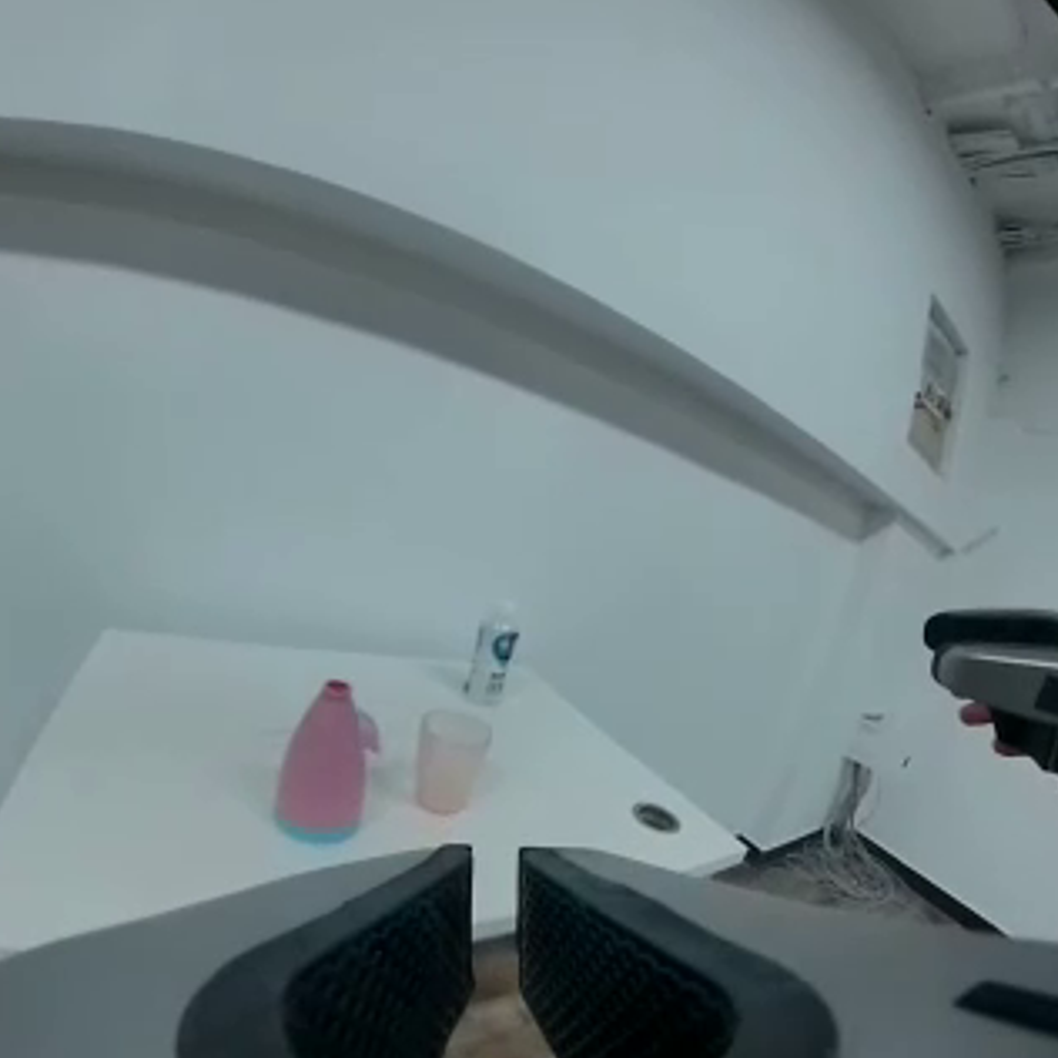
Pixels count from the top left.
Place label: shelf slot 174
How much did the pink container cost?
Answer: Can't tell from the photo.
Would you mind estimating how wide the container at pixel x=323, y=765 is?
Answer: ~7.7 centimetres.
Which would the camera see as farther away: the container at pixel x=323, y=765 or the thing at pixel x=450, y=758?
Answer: The thing at pixel x=450, y=758.
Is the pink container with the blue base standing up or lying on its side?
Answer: It is standing upright.
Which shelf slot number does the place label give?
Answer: Slot 174.
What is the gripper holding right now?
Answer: The gripper isn't holding anything; there is nothing between its fingers.
